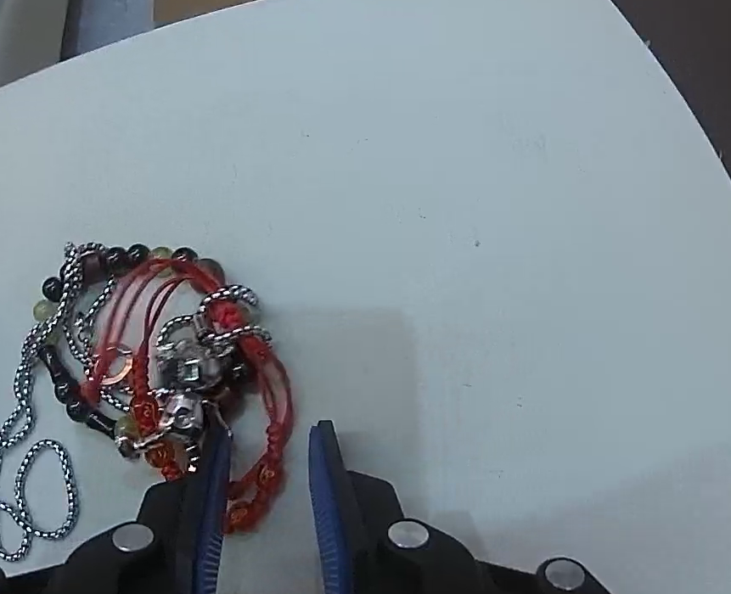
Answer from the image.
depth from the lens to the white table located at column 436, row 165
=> 15.6 cm
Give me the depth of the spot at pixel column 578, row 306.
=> 14.0 cm
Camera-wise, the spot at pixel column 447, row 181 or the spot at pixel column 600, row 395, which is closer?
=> the spot at pixel column 600, row 395
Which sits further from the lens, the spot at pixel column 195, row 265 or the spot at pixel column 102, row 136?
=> the spot at pixel column 102, row 136
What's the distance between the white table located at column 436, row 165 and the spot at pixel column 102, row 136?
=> 11.7 cm
